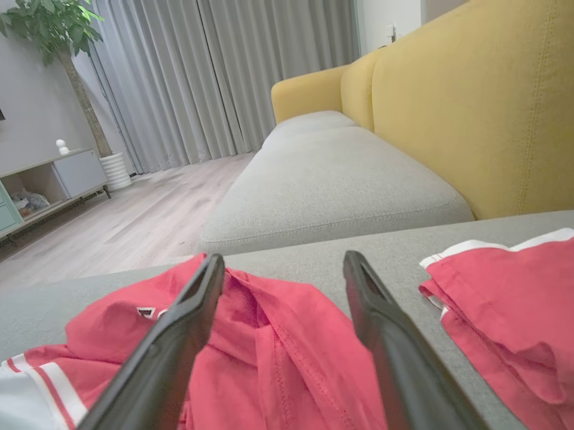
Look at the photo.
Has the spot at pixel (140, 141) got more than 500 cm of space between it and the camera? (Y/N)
N.
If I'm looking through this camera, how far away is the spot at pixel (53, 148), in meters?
2.696 m.
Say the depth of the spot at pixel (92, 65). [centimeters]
344.5 cm.
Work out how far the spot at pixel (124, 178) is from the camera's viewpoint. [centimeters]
316.8 cm.
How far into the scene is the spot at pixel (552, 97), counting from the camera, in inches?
16.3 in.
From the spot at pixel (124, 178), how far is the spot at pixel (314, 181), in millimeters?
3099 mm.
